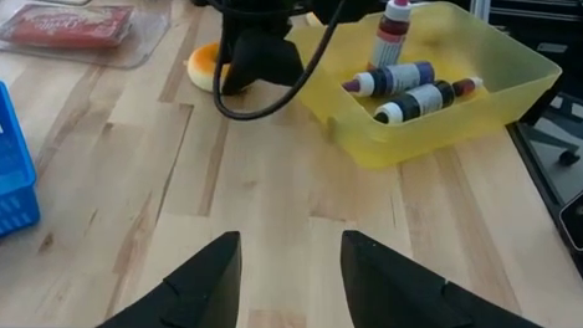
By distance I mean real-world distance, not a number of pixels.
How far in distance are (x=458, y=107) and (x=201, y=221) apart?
0.886ft

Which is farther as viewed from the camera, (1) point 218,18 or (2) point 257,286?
(1) point 218,18

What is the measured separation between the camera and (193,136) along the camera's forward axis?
1.379 ft

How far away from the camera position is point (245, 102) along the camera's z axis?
1.552 ft

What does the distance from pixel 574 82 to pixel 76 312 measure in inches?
39.83

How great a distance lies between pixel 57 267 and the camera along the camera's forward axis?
0.970ft

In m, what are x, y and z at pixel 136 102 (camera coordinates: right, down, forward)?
(-0.179, -0.071, 0.450)

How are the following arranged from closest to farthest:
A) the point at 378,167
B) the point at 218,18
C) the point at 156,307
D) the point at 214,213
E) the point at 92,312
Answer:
1. the point at 156,307
2. the point at 92,312
3. the point at 214,213
4. the point at 378,167
5. the point at 218,18

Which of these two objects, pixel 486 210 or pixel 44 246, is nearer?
pixel 44 246

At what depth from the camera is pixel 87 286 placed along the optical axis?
288 millimetres

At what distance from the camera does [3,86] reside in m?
0.348

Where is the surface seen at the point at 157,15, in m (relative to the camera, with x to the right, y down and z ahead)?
(-0.180, -0.199, 0.528)

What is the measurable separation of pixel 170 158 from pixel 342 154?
0.177 meters

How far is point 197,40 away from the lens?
1.849 feet

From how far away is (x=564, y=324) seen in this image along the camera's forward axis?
32.3 cm

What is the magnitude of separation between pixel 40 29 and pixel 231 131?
0.945 ft

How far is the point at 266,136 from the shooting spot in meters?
0.435

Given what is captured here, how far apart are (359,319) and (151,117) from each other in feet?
1.284

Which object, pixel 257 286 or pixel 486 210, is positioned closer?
pixel 257 286

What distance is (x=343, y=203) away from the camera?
0.382 meters

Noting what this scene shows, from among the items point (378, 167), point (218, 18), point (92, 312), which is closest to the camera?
point (92, 312)

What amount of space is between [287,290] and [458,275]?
14.5 cm

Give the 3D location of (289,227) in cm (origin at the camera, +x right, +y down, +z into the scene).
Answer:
(-0.3, 5.6, 35.2)
